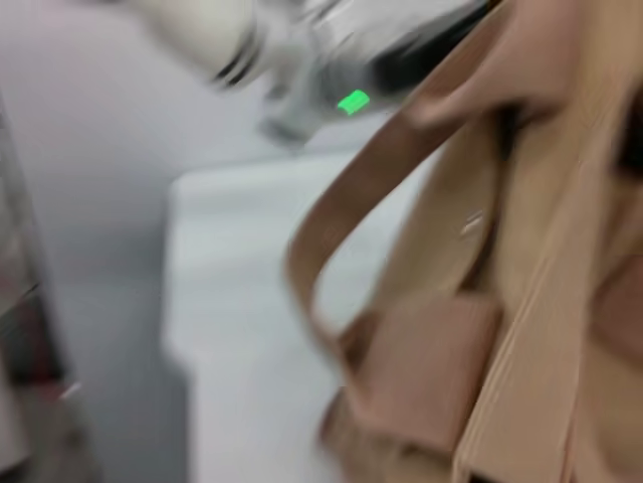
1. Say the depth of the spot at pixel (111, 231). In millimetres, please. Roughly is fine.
721 mm
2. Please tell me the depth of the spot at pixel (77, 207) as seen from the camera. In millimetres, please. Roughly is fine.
699 mm
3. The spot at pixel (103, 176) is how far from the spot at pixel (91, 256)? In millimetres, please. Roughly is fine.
105 mm
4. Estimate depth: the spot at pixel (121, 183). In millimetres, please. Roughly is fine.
694 mm
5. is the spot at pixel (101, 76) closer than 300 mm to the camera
no
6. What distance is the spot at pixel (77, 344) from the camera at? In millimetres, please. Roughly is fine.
789 mm
